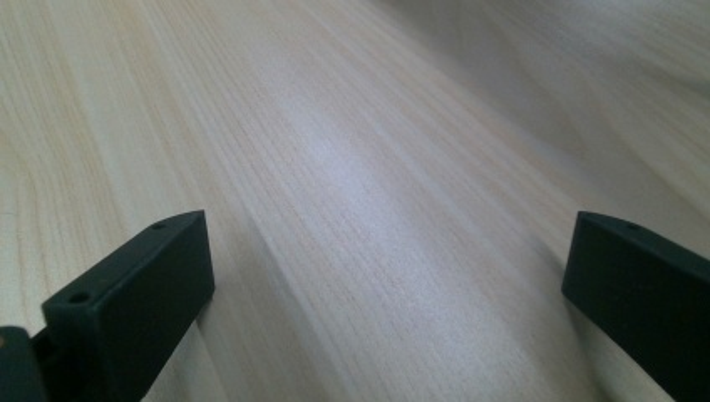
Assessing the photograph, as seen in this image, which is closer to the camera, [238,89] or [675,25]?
[238,89]

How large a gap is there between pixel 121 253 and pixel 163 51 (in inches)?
6.14

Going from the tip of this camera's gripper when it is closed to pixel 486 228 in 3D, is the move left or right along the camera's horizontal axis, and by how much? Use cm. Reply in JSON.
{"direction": "right", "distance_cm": 4.3}

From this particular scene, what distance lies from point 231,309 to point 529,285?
106 millimetres

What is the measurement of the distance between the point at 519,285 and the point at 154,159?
6.08 inches

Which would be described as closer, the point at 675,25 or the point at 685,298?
the point at 685,298

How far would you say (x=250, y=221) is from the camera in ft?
0.46

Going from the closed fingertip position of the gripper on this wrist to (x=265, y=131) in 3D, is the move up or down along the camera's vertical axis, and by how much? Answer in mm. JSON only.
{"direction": "up", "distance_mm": 38}

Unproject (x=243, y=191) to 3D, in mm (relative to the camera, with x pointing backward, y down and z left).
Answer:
(-148, -4, 45)

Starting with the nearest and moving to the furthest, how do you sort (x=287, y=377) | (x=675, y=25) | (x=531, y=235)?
(x=287, y=377) < (x=531, y=235) < (x=675, y=25)

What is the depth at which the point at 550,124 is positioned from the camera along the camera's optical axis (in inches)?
6.63

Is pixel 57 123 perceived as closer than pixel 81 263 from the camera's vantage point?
No

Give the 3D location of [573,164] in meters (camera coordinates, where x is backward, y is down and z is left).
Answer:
(-0.158, -0.016, -0.095)

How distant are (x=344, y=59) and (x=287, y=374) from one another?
5.79 inches

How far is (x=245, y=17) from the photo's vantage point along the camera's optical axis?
0.20m

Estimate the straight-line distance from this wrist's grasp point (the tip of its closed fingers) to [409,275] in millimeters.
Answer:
30

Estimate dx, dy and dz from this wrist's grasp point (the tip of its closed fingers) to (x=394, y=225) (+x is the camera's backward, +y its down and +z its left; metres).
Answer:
(-0.029, 0.003, -0.007)

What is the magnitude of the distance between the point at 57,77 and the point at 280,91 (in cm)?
11.0

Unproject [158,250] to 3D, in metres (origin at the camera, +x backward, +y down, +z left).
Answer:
(-0.072, 0.010, 0.039)

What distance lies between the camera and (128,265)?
6.6cm

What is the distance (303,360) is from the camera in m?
0.12

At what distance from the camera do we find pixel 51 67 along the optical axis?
7.11 inches

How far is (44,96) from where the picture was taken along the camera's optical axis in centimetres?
17.1

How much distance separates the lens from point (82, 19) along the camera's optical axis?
19.9 cm

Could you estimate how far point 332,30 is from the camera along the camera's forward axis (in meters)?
0.20

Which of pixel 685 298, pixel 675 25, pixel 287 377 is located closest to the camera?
pixel 685 298

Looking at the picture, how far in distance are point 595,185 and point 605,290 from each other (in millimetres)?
89
